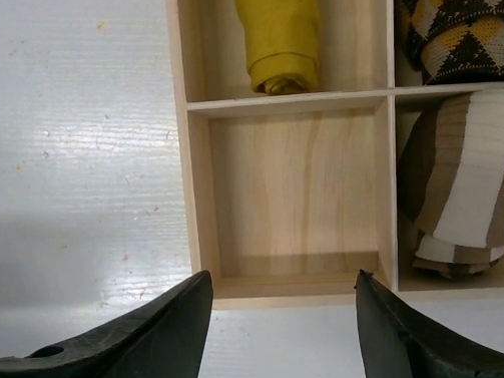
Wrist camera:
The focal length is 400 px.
- What's the approach-axis offset to the half-rolled brown-and-cream striped cloth sock @ column 461, row 163 from the fingertips?
- 7.7 cm
- What lateral offset separates the half-rolled brown-and-cream striped cloth sock @ column 461, row 163 from the gripper's fingertips?
- Right by 9.0 cm
